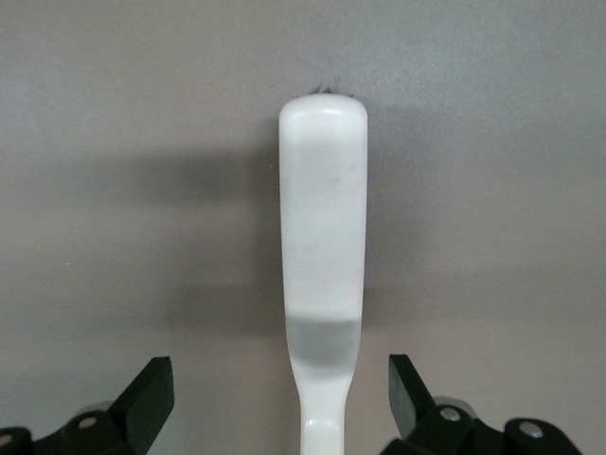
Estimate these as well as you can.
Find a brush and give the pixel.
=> [324, 275]
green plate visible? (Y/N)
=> N
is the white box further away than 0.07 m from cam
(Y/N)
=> I can't see the white box here.
